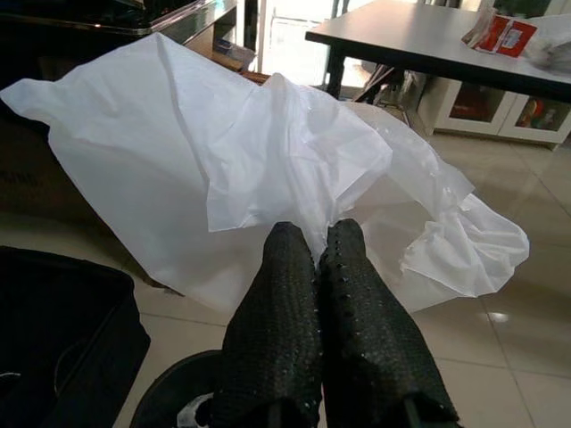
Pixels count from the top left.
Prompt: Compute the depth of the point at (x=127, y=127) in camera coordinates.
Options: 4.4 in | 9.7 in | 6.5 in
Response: 4.4 in

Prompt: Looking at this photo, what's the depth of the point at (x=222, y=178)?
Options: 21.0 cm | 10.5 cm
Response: 10.5 cm

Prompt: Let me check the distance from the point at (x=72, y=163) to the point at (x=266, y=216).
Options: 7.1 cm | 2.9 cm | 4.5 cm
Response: 7.1 cm

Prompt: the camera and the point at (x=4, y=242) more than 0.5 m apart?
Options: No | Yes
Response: Yes

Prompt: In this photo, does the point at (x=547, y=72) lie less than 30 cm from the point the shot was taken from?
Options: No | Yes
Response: No

